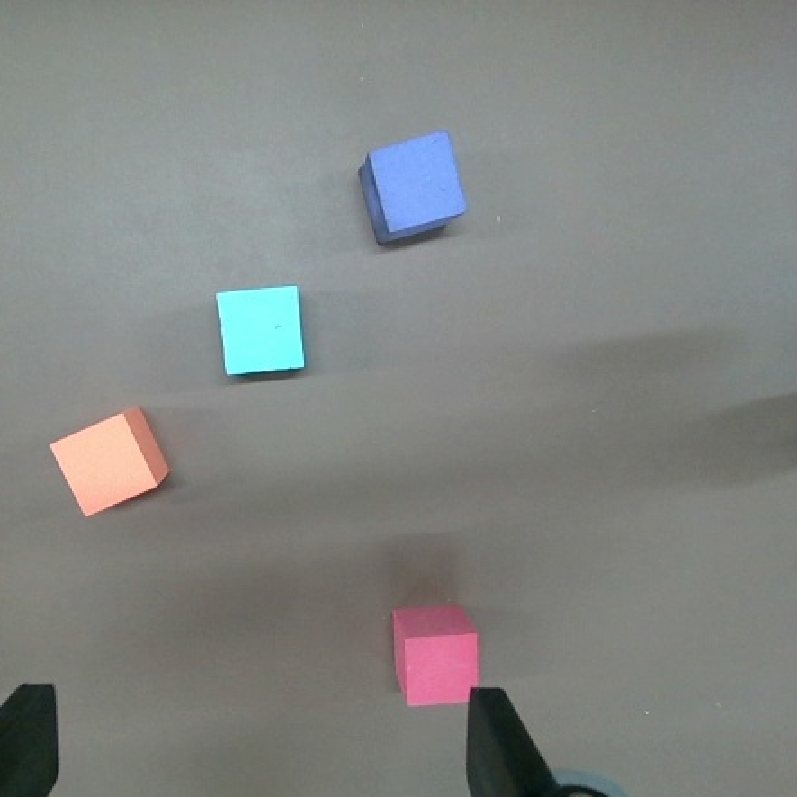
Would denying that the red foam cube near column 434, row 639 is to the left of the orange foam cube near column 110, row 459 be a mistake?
No.

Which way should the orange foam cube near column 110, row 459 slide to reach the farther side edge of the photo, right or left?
Right.

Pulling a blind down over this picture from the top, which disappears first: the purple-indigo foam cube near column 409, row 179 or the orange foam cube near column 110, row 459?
The purple-indigo foam cube.

